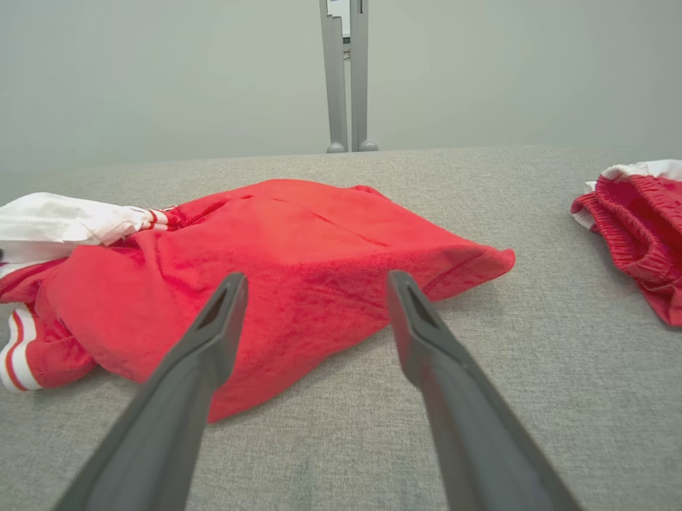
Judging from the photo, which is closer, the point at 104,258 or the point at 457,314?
the point at 104,258

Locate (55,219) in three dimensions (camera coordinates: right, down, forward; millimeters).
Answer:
(-202, -25, 225)

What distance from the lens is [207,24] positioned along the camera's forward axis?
60.1 centimetres

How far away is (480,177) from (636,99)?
0.545 metres

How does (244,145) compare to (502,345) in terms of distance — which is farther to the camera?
(244,145)

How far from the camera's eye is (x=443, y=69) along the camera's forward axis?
2.148 ft

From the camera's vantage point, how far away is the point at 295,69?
654mm

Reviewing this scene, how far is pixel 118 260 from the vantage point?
0.199 m

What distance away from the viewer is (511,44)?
0.622 m

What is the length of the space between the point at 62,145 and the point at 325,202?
2.812 feet

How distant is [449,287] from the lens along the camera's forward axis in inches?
8.58

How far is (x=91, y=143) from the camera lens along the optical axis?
755 millimetres

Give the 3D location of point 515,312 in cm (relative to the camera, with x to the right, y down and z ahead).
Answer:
(11.1, 3.7, 23.6)

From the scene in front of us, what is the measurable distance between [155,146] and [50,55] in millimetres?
259

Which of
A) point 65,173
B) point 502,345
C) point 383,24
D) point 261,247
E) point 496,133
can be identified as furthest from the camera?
point 496,133

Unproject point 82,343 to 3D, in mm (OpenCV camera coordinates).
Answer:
(-140, 48, 175)

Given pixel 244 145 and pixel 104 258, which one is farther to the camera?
pixel 244 145

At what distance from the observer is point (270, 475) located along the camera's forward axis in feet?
0.567

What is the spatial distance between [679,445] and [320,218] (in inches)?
8.62

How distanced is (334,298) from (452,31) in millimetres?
617

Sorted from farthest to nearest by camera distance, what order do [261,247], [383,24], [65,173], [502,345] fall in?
[383,24] → [65,173] → [502,345] → [261,247]

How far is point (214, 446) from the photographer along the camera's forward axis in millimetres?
181

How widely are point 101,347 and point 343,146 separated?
66.7cm
